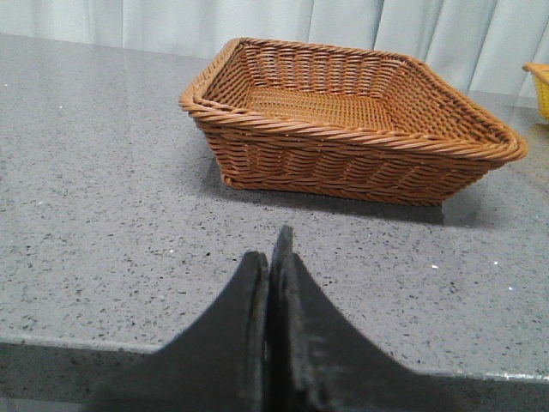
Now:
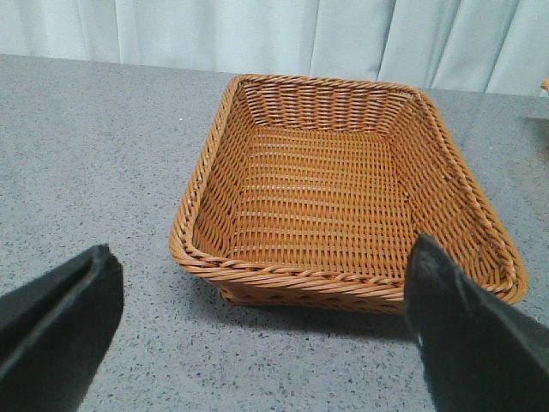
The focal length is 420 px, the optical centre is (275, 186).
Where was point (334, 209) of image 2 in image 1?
hidden
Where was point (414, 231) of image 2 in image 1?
hidden
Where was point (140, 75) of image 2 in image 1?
[141, 56]
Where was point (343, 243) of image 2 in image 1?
hidden
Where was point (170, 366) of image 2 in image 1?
[173, 221]
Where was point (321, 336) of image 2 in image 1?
[325, 213]
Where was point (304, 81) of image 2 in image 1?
[302, 46]
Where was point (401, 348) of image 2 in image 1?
[406, 225]
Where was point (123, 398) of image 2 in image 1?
[125, 237]
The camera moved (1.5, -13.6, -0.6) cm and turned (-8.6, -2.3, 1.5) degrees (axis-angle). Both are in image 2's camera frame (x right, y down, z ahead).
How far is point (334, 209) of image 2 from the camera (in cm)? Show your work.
Match in image 1: hidden, so can't triangulate
Depth ~ 41.1 cm
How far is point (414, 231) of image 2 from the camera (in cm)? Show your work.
Match in image 1: hidden, so can't triangulate
Depth ~ 39.3 cm
